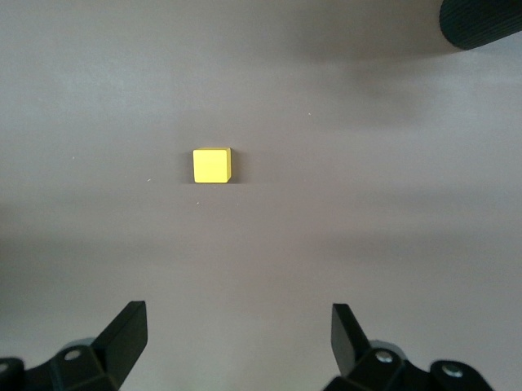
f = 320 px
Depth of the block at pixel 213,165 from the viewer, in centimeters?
Roughly 47.1 centimeters.

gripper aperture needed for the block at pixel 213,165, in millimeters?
Approximately 57 millimeters.

